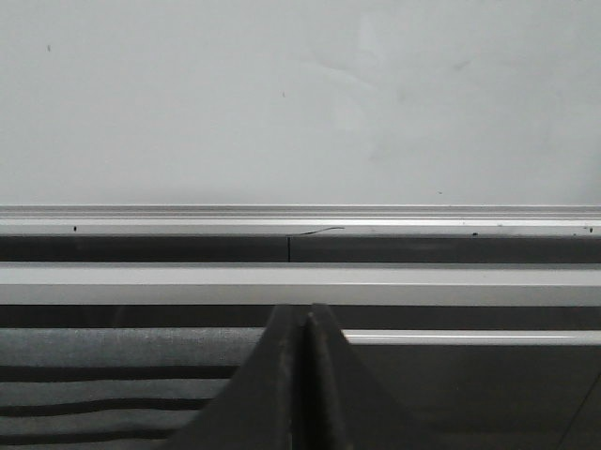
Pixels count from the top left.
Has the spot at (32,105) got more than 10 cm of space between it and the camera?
Yes
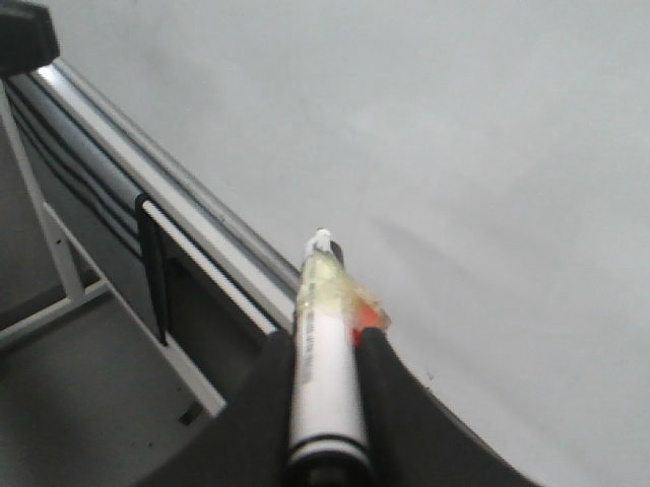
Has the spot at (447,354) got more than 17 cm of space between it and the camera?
Yes
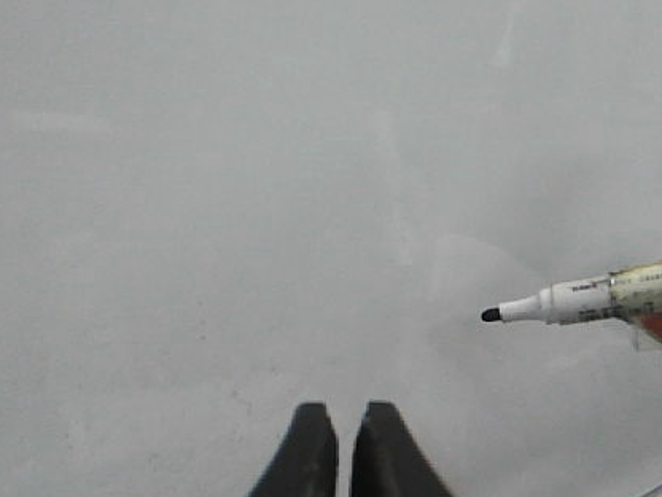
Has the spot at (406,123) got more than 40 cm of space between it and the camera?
No
